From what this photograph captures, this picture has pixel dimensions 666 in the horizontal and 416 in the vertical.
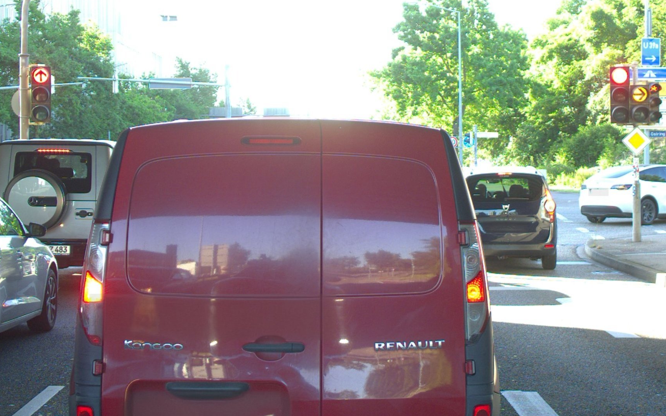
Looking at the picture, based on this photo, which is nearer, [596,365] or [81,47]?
[596,365]

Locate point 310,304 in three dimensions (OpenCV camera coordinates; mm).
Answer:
(-86, 364, 5037)

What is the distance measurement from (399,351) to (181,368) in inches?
33.0

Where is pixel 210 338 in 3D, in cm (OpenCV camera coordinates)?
(-46, 49, 506)

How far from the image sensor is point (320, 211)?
5.12 meters

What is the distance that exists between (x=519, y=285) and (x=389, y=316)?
43.9ft

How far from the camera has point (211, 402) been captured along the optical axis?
5075mm

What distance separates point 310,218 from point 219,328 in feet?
1.78

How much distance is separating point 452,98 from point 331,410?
70.5m

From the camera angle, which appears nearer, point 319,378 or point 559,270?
point 319,378

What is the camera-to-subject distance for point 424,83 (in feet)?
255

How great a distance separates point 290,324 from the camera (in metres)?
5.05

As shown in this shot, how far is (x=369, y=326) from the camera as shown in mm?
5097

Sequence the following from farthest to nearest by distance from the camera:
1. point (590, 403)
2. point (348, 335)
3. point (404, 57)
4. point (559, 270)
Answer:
1. point (404, 57)
2. point (559, 270)
3. point (590, 403)
4. point (348, 335)

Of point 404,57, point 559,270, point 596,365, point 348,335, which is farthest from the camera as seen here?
point 404,57

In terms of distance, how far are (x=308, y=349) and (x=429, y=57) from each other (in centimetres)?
7438

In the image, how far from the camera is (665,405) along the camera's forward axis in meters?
9.10

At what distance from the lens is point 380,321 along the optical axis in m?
5.09

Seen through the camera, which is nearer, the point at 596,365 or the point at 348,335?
the point at 348,335

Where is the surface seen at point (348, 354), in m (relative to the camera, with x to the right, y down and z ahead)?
(0.06, 0.56, 5.06)

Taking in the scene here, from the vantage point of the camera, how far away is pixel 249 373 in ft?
16.7

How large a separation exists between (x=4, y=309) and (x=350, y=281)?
20.2ft

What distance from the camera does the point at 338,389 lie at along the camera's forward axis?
5.08 metres
